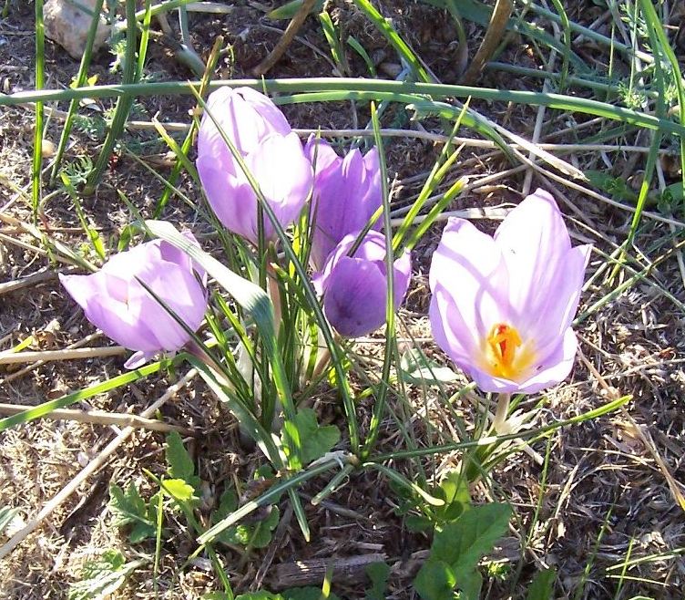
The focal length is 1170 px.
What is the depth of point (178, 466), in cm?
29.6
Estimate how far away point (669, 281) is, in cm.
35.5
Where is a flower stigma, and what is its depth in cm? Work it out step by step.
Position in the image: (507, 353)
Edges: (494, 325), (519, 377)
Apparent span = sqrt((519 - 494)^2 + (377 - 325)^2) = 58 px
True span ≈ 1.4 cm
Distance from the camera = focal length * true span / apparent span = 1170 * 1.4 / 58 = 28.2 cm
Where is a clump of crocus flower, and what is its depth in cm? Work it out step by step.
Position in the image: (509, 297)
Edges: (500, 390), (527, 197)
Apparent span = sqrt((527 - 500)^2 + (390 - 197)^2) = 195 px
True span ≈ 4.5 cm
Distance from the camera = focal length * true span / apparent span = 1170 * 4.5 / 195 = 27.0 cm
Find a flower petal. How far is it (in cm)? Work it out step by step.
Position in the image: (533, 251)
Edges: (524, 320), (539, 189)
Apparent span = sqrt((539 - 524)^2 + (320 - 189)^2) = 132 px
True span ≈ 3.0 cm
Distance from the camera = focal length * true span / apparent span = 1170 * 3.0 / 132 = 26.6 cm
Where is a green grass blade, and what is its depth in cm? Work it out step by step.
Position in the image: (389, 295)
Edges: (367, 454), (375, 109)
Apparent span = sqrt((375 - 367)^2 + (454 - 109)^2) = 345 px
True span ≈ 7.8 cm
Distance from the camera = focal length * true span / apparent span = 1170 * 7.8 / 345 = 26.5 cm
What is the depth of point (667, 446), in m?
0.324
